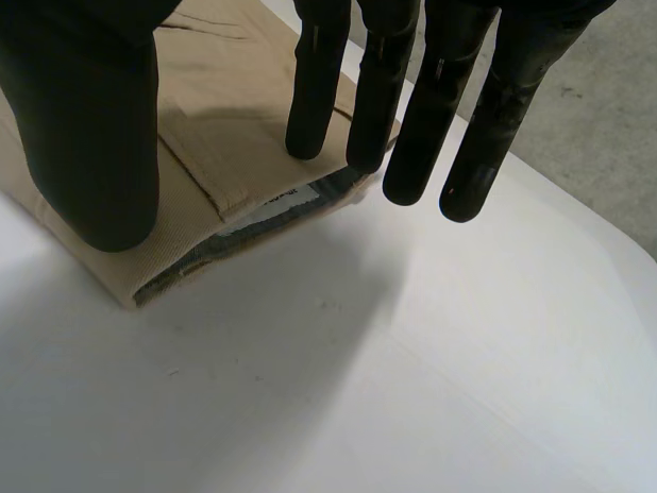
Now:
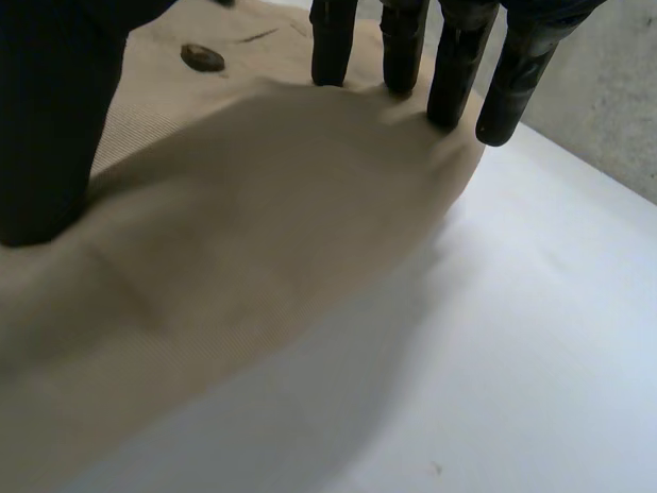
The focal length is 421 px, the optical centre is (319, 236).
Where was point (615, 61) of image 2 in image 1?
out of view
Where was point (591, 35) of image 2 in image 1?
out of view
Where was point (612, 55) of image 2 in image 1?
out of view
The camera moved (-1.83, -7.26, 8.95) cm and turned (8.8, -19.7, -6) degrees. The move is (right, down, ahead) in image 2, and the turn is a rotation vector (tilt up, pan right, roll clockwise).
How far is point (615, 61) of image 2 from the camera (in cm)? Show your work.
Same point in image 1: out of view, so can't triangulate
Estimated depth ≈ 47.7 cm
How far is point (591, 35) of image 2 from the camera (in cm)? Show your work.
Same point in image 1: out of view, so can't triangulate
Estimated depth ≈ 48.5 cm
